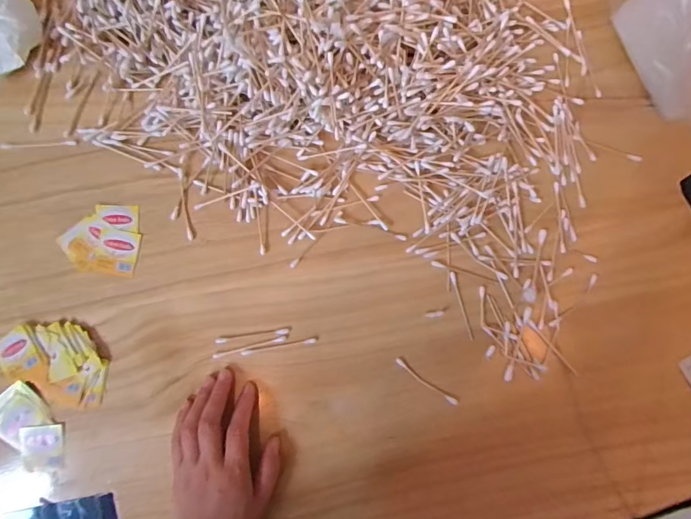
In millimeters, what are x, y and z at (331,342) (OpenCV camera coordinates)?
(-14, 81, 390)

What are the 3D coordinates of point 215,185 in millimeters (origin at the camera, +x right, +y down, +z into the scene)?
(-130, -74, 399)

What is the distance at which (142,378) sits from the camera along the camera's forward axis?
38.4 centimetres

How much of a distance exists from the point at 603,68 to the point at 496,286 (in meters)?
0.266

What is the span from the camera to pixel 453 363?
38.7cm

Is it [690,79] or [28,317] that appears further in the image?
[28,317]

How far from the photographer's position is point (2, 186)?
38.1 centimetres

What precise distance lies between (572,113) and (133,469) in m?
0.556

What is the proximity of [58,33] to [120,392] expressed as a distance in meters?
0.348

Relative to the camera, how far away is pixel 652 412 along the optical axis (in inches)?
15.36

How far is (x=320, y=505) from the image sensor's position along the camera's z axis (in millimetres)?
377

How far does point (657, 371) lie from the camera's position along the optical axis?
1.297 feet

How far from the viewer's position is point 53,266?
0.388 m

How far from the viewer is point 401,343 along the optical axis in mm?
390

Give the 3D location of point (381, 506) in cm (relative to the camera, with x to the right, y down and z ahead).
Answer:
(3.4, 23.8, 38.1)

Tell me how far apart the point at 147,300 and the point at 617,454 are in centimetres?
48.9

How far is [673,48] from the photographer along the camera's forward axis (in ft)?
1.154

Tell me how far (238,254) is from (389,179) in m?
0.165

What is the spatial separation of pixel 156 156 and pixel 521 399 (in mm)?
433
